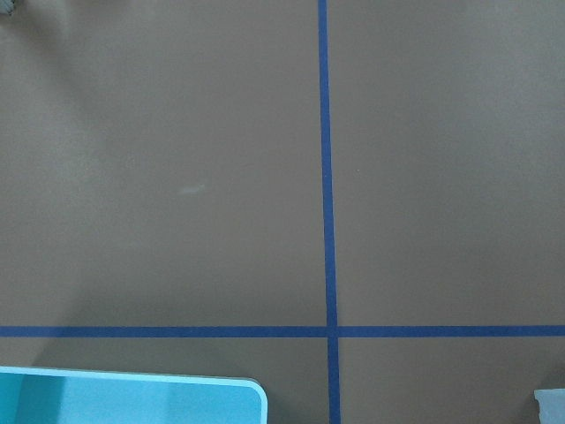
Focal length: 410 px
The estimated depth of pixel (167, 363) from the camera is 38.9 cm.
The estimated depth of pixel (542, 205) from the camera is 42.3 cm.
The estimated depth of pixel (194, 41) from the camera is 48.2 cm.
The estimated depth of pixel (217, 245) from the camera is 41.8 cm.
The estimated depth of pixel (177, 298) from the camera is 40.5 cm.
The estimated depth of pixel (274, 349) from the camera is 39.1 cm.
